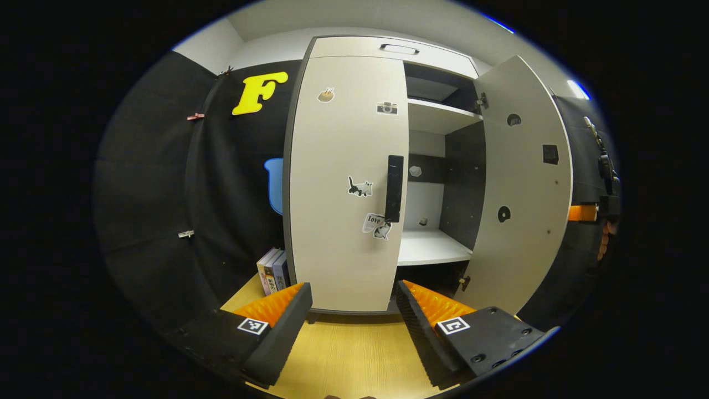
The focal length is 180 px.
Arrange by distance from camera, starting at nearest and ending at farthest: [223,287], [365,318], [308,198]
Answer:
[308,198], [365,318], [223,287]

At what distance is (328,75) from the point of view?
0.322 m

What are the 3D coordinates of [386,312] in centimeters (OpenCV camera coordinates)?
(9.6, 37.2, 42.6)

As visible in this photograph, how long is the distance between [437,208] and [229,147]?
1.018 meters

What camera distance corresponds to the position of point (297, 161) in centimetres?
35.4

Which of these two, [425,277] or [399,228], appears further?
[425,277]

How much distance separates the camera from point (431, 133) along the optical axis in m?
0.603

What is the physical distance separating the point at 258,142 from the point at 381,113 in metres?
0.657

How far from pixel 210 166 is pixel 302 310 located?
931mm

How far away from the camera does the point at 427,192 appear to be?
0.643 m

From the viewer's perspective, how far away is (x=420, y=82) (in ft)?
1.426

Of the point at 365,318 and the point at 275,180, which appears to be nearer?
the point at 365,318

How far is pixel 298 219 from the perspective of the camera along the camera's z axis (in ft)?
1.228

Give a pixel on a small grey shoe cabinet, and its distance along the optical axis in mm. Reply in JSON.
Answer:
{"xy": [343, 183], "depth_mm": 360}

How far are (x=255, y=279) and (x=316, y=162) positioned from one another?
74.0 cm

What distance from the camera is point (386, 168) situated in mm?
353

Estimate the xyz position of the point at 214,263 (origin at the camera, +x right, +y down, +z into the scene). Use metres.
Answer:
(-0.791, 0.396, 0.718)

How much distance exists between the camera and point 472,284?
366mm
